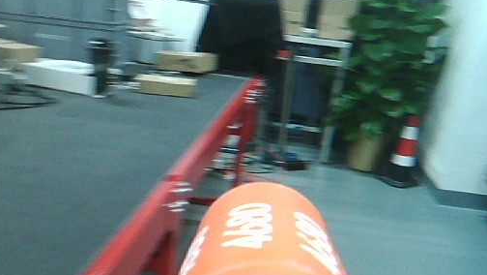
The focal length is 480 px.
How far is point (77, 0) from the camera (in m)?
2.299
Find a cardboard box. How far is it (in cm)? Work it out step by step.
Location: (166, 85)
Opposite edges: (141, 83), (195, 88)
Apparent span = sqrt((195 - 141)**2 + (88 - 83)**2) = 54 px
Real span ~ 23.6 cm
Distance = focal length * real span / apparent span = 480 * 23.6 / 54 = 209.8 cm
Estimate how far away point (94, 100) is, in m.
1.843
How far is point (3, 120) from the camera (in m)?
1.479
